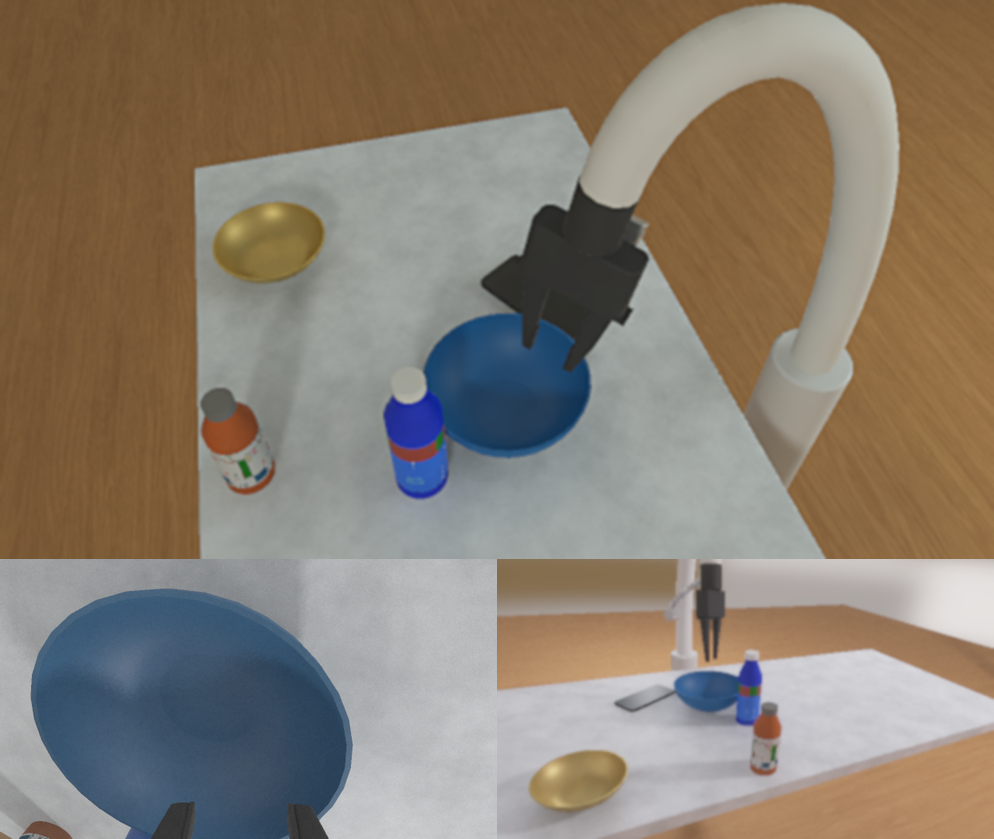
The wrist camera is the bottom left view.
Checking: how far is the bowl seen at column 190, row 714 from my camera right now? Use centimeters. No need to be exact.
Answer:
about 24 centimeters
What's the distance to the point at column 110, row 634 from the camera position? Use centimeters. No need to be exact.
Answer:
about 18 centimeters
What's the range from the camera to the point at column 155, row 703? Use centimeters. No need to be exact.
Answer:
about 23 centimeters
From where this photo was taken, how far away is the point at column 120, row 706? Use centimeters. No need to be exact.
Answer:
about 23 centimeters
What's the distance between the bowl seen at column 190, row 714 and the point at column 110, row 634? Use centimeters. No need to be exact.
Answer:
about 8 centimeters
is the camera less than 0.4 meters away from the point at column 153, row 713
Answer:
yes
